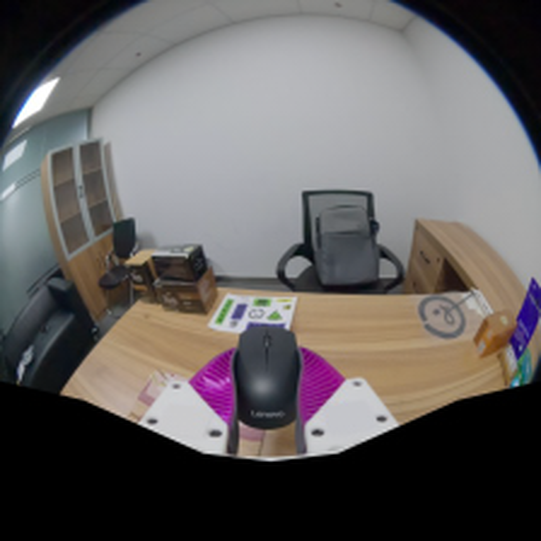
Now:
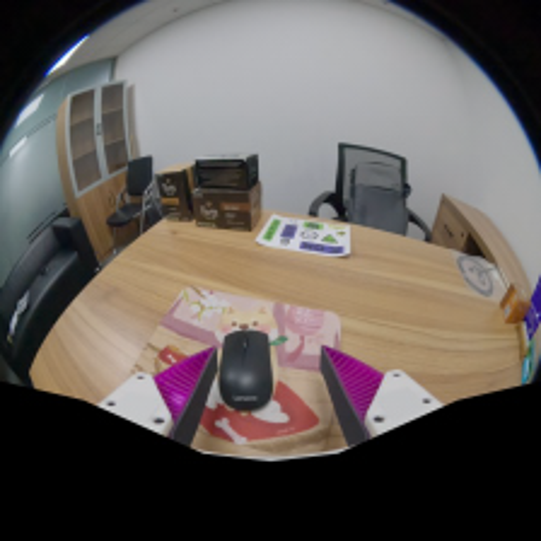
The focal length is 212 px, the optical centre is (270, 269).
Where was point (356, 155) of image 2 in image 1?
[320, 201]
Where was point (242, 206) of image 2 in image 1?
[194, 295]
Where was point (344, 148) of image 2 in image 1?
[307, 195]
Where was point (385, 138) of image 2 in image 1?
[351, 174]
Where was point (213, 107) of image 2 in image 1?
[184, 166]
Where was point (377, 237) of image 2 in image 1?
[325, 304]
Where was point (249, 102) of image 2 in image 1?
[216, 158]
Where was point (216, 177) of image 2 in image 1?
[169, 271]
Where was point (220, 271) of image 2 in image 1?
[179, 356]
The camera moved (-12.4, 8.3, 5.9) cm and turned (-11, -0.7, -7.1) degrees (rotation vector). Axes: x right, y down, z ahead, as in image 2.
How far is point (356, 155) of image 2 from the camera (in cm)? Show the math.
In image 1: (320, 201)
Lens distortion: too large to triangulate
Depth: about 99.1 cm
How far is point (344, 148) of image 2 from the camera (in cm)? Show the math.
In image 1: (307, 195)
Lens distortion: too large to triangulate
Depth: about 99.6 cm
